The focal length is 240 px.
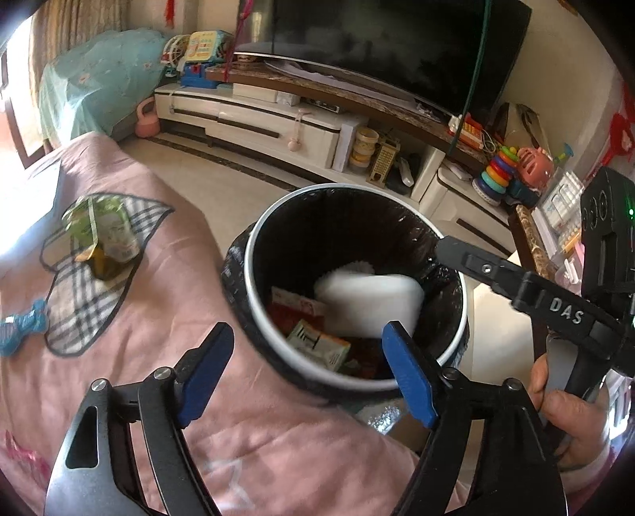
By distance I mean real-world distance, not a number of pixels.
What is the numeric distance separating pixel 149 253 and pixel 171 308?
6.0 cm

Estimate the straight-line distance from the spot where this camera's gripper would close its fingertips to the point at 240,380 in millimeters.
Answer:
61

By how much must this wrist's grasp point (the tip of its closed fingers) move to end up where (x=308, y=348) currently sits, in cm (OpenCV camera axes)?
(0.3, 3.2, 4.8)

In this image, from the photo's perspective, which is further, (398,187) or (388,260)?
(398,187)

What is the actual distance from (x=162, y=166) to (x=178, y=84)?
549 millimetres

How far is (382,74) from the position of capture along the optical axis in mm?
752

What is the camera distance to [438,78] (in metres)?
0.65

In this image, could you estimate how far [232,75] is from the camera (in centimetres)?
81.4

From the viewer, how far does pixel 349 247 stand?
0.998 feet

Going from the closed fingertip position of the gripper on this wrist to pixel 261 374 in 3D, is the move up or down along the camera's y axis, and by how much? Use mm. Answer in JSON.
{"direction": "down", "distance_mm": 39}

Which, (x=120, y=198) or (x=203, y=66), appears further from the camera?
(x=203, y=66)

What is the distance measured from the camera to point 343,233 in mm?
289

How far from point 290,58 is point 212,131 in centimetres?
53.7

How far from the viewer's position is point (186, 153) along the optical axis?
1.12 meters

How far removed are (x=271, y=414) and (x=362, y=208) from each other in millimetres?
221

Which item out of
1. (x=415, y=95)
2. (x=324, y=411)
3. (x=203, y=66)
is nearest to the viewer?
(x=324, y=411)

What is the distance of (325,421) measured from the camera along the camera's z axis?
138 mm

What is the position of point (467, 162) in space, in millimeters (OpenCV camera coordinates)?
(593, -358, 699)

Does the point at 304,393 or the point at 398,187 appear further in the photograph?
the point at 398,187

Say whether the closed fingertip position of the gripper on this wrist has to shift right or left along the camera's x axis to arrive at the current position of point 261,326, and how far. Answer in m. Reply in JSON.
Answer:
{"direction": "left", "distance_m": 0.029}

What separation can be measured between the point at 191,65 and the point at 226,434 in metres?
1.52

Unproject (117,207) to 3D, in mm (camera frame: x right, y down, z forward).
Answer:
(-207, -59, 207)

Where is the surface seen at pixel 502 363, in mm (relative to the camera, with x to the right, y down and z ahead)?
(513, 268, 439)

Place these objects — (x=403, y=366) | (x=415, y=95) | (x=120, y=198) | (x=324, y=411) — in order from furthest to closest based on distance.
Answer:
(x=415, y=95)
(x=120, y=198)
(x=324, y=411)
(x=403, y=366)

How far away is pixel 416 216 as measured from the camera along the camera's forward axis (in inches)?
9.60

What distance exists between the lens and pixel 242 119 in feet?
3.12

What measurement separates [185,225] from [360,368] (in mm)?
239
